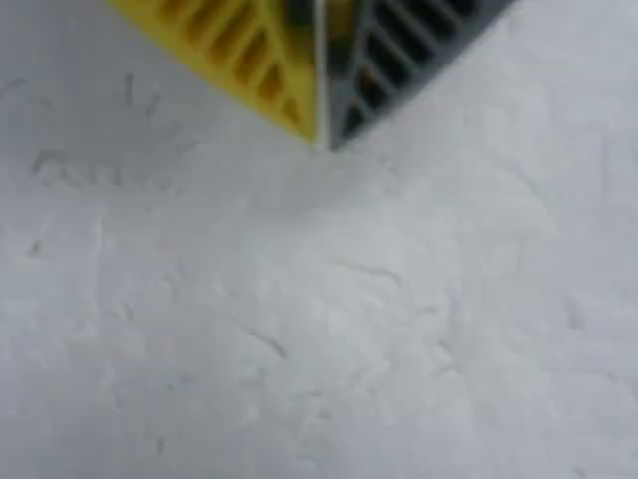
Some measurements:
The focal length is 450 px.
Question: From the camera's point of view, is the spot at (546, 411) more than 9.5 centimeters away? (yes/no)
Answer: Yes

